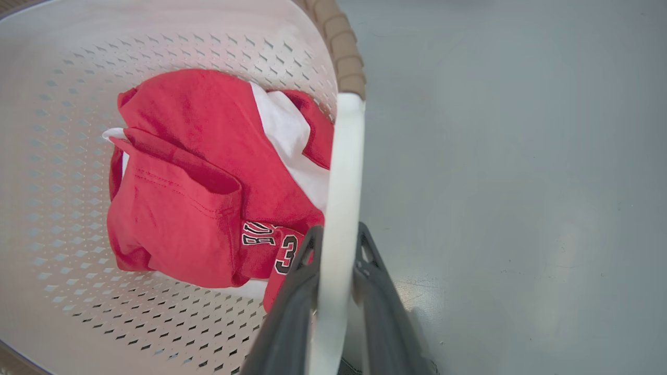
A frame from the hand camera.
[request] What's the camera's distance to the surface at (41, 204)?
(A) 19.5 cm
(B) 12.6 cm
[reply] A
